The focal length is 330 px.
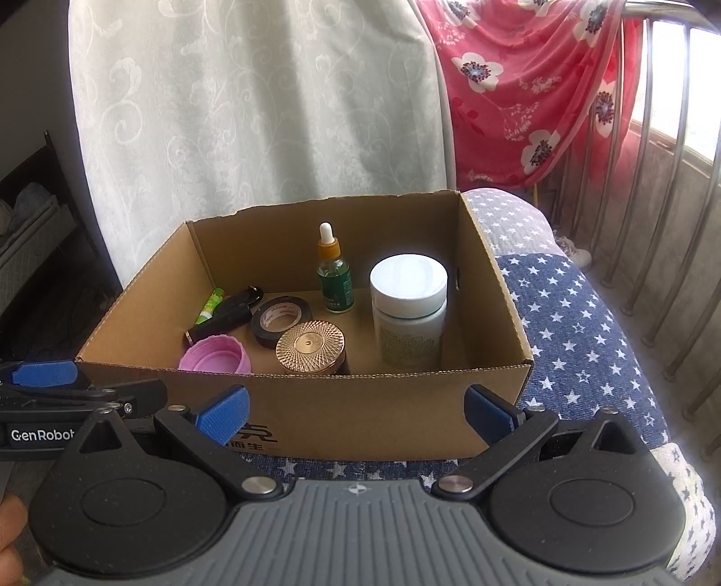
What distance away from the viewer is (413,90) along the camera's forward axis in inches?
33.55

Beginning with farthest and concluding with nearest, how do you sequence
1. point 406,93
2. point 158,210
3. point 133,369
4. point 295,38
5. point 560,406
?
point 406,93 → point 295,38 → point 158,210 → point 560,406 → point 133,369

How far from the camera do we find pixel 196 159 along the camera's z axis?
0.512 meters

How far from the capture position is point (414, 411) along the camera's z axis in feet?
0.532

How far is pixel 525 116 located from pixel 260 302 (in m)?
1.076

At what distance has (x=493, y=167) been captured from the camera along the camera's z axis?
112.9cm

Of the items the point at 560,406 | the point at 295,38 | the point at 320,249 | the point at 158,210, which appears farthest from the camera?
the point at 295,38

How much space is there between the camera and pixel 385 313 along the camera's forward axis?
214 millimetres

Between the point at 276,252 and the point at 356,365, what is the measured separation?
0.482ft

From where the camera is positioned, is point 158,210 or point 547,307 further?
point 158,210

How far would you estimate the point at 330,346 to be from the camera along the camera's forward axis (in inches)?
9.91

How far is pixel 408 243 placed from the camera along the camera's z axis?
1.052 ft

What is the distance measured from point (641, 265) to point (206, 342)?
106.4 centimetres

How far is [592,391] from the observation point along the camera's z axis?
223 millimetres

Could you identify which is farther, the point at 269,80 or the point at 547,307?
the point at 269,80

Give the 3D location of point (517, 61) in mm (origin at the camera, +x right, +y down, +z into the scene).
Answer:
(517, -798, 790)

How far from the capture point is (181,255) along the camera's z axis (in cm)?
31.2

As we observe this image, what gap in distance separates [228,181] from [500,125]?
3.102 ft

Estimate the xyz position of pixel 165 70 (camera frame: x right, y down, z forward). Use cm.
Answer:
(-30.6, -37.6, 37.0)

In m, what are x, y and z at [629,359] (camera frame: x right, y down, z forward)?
(0.258, 0.049, 0.241)

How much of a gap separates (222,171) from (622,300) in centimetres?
121.3

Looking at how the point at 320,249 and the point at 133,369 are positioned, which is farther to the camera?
the point at 320,249

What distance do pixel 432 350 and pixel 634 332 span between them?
3.210 feet
